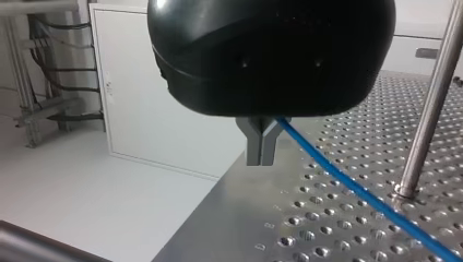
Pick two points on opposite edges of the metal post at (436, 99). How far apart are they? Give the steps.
Actual size ≈ 1.0 cm
Edge pixels: (427, 96), (443, 101)
Apparent size = √((443 - 427)² + (101 - 96)²) = 17 px
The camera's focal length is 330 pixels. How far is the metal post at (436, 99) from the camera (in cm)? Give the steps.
Distance = focal length × actual size / apparent size = 330 × 1.0 / 17 = 19.4 cm
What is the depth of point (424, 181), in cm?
26.5
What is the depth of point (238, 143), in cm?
136.1
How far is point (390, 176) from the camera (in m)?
0.270
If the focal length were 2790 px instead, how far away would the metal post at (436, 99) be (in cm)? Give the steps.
Distance = focal length × actual size / apparent size = 2790 × 1.0 / 17 = 164.1 cm
